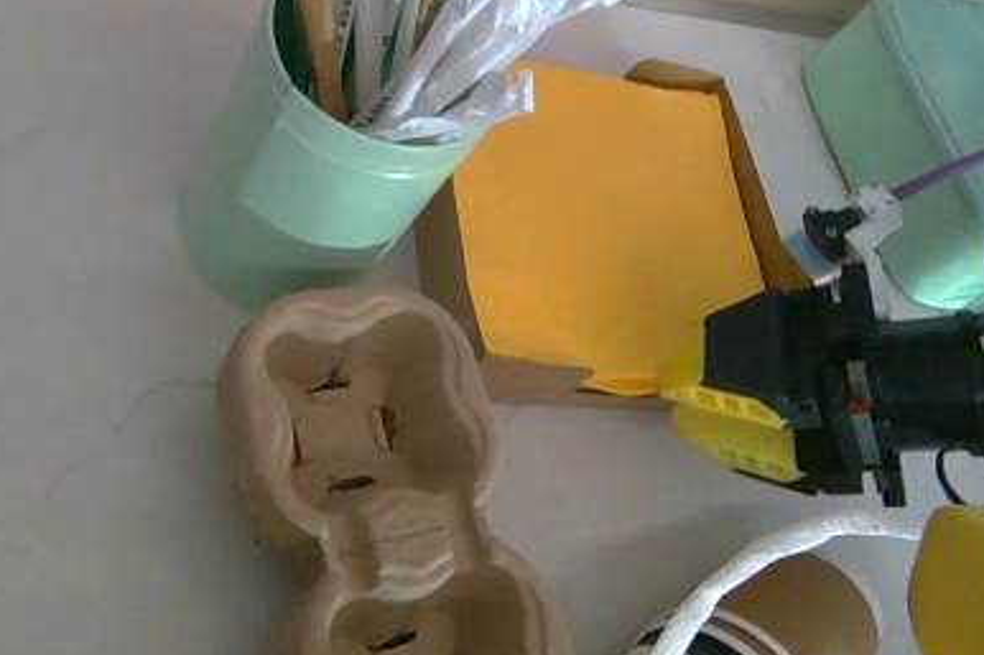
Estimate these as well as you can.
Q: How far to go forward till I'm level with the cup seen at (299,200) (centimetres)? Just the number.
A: 30.4
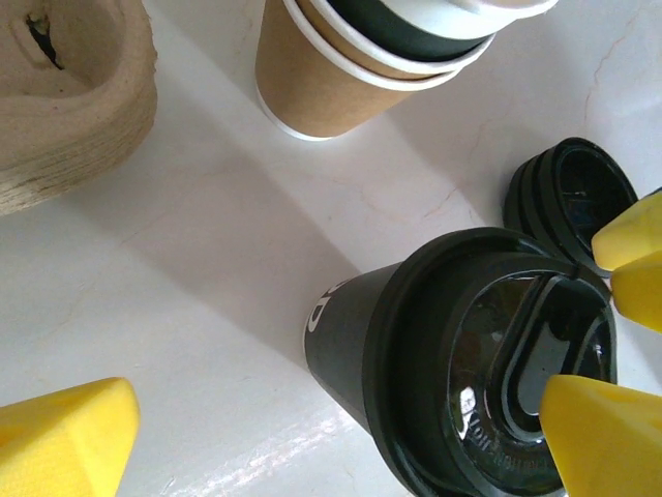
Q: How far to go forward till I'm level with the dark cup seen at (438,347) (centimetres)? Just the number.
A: 1.3
